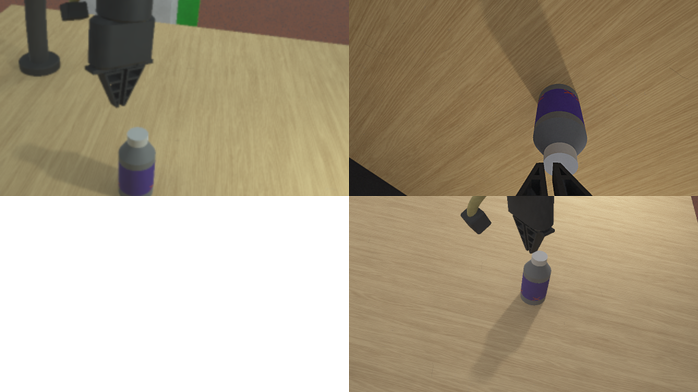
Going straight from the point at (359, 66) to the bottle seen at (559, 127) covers 30.2 cm.
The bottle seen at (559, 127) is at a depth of 18.1 cm.
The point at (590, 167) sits 31.6 cm from the camera.
